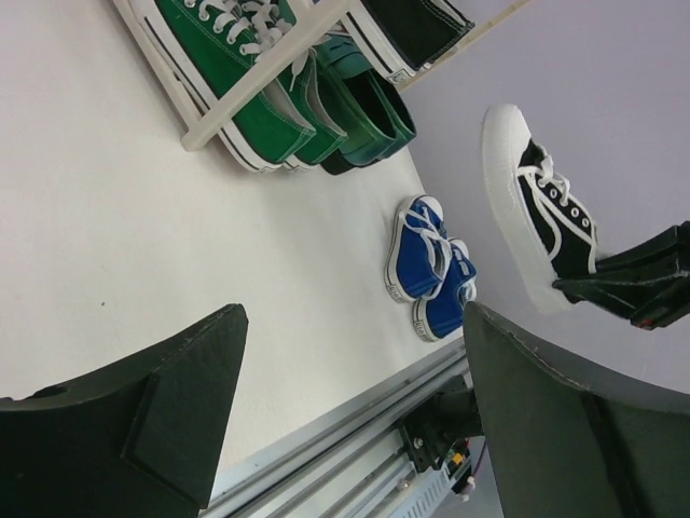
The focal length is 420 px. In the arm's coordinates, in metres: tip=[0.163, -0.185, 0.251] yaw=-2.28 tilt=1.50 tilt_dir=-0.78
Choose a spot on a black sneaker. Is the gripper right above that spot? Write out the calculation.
Black sneaker: pixel (547, 227)
Spot straight below the gripper: (93, 420)
Gap right in the picture ≈ 0.274 m
Gap up in the picture ≈ 0.197 m
Picture right, in the arm's axes = (cos(yaw), sin(yaw)) = (cos(-2.28), sin(-2.28)) = (-0.651, -0.759)
Picture up, in the arm's axes = (-sin(yaw), cos(yaw)) = (0.759, -0.651)
Move = gap right × picture right + gap up × picture up = 0.274 × (-0.651, -0.759) + 0.197 × (0.759, -0.651) = (-0.029, -0.336) m
Target = tip + move = (0.163, -0.185) + (-0.029, -0.336) = (0.134, -0.521) m
Distance to move = √((-0.029)² + (-0.336)²) = 0.337 m
Lined up (within 0.02 m)? 0.337 ≥ 0.02, so no
